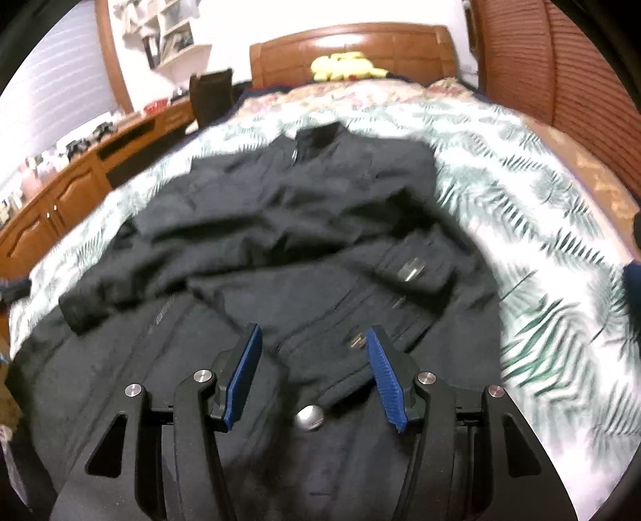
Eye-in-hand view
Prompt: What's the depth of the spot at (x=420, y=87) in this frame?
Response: 102.4 cm

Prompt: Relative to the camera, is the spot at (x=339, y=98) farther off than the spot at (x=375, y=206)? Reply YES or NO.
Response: YES

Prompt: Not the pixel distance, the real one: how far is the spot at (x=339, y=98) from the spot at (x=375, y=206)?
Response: 117.4 cm

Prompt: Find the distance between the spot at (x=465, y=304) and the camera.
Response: 13.9 cm

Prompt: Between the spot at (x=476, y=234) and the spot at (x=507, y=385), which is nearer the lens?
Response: the spot at (x=507, y=385)

